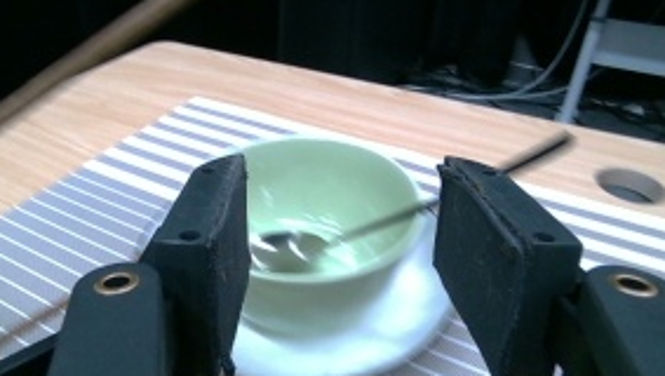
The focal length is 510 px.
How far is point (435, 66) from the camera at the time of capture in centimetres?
218.1

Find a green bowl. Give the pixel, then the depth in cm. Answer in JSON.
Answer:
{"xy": [323, 186], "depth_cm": 31.1}

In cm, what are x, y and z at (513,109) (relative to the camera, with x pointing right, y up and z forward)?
(66.6, 29.2, 192.6)

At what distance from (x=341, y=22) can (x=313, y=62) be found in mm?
164

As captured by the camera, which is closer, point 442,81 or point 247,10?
point 247,10

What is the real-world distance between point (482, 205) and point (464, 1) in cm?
213.0

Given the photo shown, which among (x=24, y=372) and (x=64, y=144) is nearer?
(x=24, y=372)

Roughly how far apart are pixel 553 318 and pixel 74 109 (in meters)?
0.51

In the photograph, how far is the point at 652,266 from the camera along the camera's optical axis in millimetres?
331

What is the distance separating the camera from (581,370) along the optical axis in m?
0.07

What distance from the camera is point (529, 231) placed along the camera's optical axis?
7.7cm

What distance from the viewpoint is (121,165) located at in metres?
0.41

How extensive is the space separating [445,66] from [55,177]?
6.522 ft

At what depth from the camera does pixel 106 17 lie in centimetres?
132.5

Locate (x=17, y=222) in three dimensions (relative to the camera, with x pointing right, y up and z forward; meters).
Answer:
(-0.222, -0.024, 0.344)

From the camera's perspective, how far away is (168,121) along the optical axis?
0.47 metres

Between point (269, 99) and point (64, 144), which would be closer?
point (64, 144)

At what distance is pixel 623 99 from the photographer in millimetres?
1983
